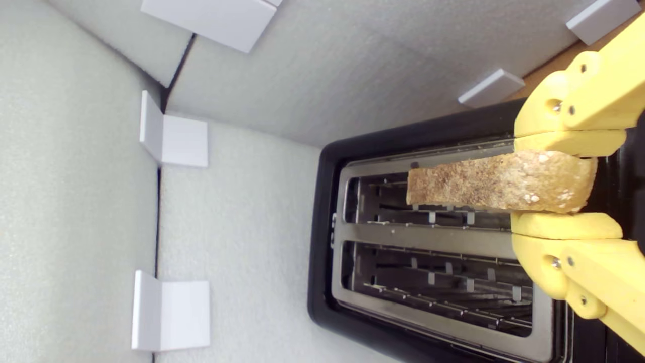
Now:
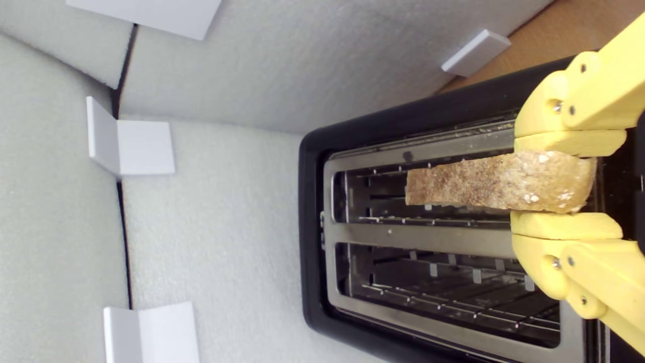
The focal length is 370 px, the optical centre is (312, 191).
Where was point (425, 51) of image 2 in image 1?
[442, 82]
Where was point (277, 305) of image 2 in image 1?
[283, 298]
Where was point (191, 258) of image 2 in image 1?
[213, 243]
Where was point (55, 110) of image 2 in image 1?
[117, 98]
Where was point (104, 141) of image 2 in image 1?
[152, 130]
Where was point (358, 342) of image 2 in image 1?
[355, 333]
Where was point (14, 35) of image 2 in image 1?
[92, 29]
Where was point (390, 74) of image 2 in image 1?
[409, 101]
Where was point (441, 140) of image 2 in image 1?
[444, 154]
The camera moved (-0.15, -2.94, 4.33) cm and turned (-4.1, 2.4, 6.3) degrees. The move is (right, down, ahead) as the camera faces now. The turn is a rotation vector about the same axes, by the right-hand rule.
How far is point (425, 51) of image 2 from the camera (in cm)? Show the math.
In image 1: (442, 82)
Lens distortion: small
With the camera's turn undone = (442, 82) rotated by (4.1, -2.4, -6.3) degrees = (414, 41)
Parallax in x = 414 − 425 = -11 px
Pixels from centre = 414 − 312 = 102 px
Depth = (focal length × move right − pixels from centre × move ahead) ÷ parallax = (370 × (-0.15) − 102 × 4.33) ÷ (-11) = (-55.5 − 441.66) ÷ (-11) = -497.16 ÷ (-11) = 45.2 cm
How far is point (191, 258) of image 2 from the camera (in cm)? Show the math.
In image 1: (213, 243)
Lens distortion: small
With the camera's turn undone = (213, 243) rotated by (4.1, -2.4, -6.3) degrees = (202, 228)
Parallax in y = 228 − 258 = -30 px
Pixels from centre = 228 − 191 = 37 px
Depth = (focal length × move down − pixels from centre × move ahead) ÷ parallax = (370 × (-2.94) − 37 × 4.33) ÷ (-30) = (-1087.8 − 160.21) ÷ (-30) = -1248.01 ÷ (-30) = 41.6 cm
